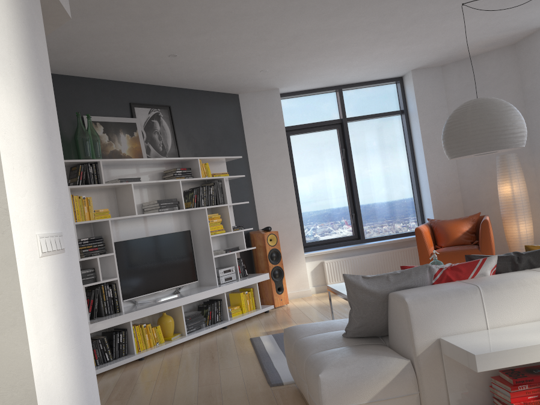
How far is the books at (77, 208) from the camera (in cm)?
522.5
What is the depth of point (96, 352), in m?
5.071
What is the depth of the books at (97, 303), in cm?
532.5
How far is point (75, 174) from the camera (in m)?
5.232
